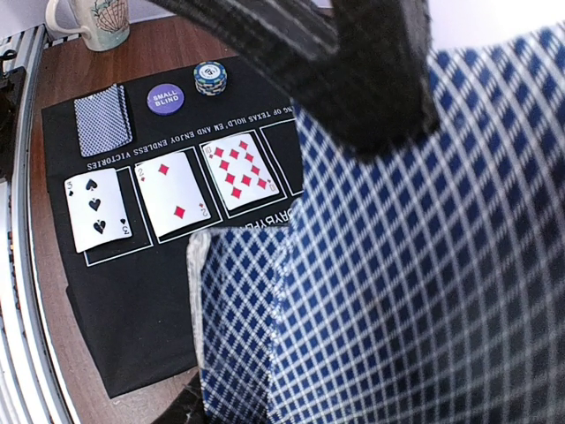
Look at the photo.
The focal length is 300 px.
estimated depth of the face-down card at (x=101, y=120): 11.7 in
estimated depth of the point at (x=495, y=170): 1.3 in
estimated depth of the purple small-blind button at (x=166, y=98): 13.1 in
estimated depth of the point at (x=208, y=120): 13.5 in
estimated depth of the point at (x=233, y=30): 1.7 in
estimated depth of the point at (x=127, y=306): 9.6 in
